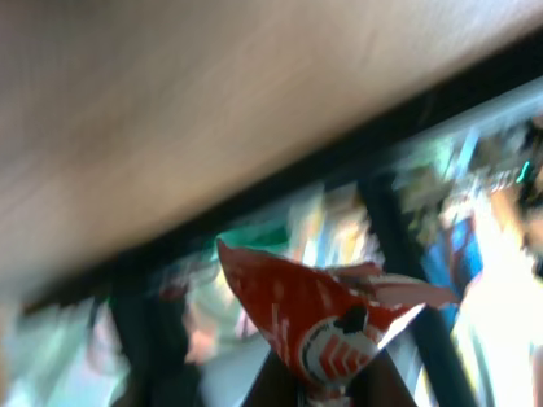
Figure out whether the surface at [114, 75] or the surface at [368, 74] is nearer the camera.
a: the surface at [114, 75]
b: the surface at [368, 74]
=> a
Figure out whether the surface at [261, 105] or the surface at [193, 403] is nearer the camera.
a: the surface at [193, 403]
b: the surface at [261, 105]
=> b
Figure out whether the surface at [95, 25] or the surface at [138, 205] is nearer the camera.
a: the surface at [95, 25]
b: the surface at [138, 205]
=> a
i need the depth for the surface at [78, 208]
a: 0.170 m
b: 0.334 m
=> a
